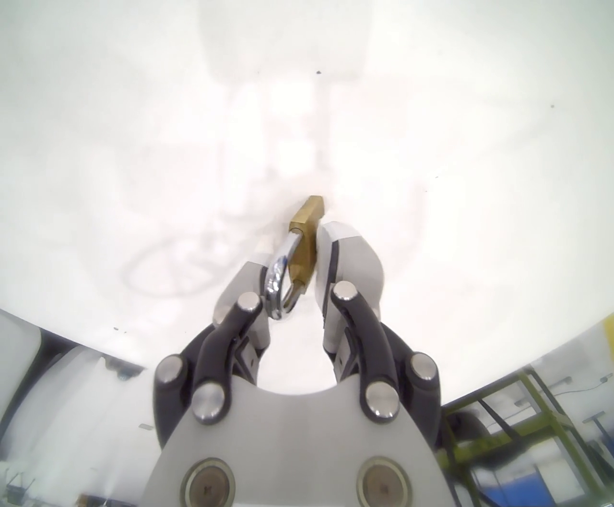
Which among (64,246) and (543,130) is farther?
(64,246)

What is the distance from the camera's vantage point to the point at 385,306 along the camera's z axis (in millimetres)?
181

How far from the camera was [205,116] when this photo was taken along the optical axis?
107 mm

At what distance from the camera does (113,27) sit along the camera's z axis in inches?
3.40

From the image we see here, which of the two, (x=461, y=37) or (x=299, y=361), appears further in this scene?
(x=299, y=361)

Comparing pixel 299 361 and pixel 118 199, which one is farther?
pixel 299 361

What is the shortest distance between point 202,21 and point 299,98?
0.159 ft

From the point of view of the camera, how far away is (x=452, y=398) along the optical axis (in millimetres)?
274

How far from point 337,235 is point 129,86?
0.377ft

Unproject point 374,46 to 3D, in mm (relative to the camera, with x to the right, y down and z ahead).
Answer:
(30, -83, 93)

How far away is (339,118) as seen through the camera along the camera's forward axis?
0.109 metres

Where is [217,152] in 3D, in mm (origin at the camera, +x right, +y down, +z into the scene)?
(-44, -46, 116)

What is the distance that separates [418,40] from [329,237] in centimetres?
9.2

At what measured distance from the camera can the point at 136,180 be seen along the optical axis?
0.123 m

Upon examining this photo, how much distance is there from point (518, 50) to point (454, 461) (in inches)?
60.49

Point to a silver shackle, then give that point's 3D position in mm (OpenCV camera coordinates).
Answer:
(307, 226), at (2, -8, 104)

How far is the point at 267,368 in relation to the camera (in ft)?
0.750

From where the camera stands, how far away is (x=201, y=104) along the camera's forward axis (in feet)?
0.342
